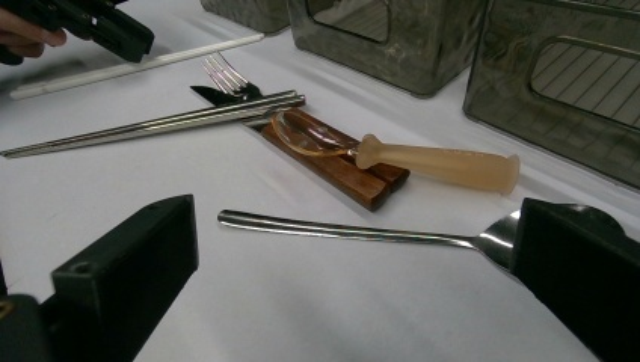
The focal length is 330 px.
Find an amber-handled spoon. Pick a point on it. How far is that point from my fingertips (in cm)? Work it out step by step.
Where the fingertips would meet: pixel (345, 200), depth: about 11.2 cm
Amber-handled spoon: pixel (421, 162), depth: about 16.7 cm
Ahead = object depth - fingertip depth = 16.7 - 11.2 = 5.5 cm
Right of the fingertips: about 4.3 cm
Down from the fingertips: about -1.6 cm
Distance = sqrt(ahead^2 + right^2 + down^2) = sqrt(5.5^2 + 4.3^2 + (-1.6)^2) = 7.2 cm
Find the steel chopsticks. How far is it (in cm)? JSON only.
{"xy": [159, 125], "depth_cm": 24.2}
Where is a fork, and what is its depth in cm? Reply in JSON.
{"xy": [227, 74], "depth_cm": 29.0}
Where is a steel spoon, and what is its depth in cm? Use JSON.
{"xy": [355, 230], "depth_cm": 16.6}
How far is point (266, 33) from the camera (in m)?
0.331
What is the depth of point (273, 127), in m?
0.205
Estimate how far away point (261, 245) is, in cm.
16.8
